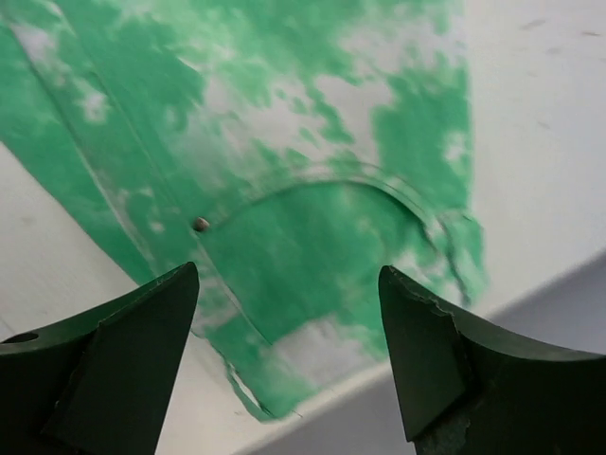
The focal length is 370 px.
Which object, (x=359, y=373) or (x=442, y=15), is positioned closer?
(x=442, y=15)

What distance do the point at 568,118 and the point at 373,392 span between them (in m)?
0.24

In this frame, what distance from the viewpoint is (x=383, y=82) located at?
21.5 cm

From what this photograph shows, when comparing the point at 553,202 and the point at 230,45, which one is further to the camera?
the point at 553,202

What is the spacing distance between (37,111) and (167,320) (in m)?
0.15

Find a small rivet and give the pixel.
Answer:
(201,225)

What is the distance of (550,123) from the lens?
9.56 inches

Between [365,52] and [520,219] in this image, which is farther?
[520,219]

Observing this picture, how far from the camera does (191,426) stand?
26.7 cm

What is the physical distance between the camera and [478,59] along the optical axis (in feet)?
0.72

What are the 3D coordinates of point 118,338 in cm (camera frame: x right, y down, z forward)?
(-4.3, 2.4, 8.5)

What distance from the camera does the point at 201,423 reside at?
267 mm

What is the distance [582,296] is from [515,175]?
0.13 metres

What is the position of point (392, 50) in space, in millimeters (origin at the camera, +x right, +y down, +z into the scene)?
(51, -104, 210)

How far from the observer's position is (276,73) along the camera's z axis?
0.665 ft

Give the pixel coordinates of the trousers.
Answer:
(312, 142)

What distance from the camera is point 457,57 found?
0.714 feet

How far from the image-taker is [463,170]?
242 millimetres

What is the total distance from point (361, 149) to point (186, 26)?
0.380 ft
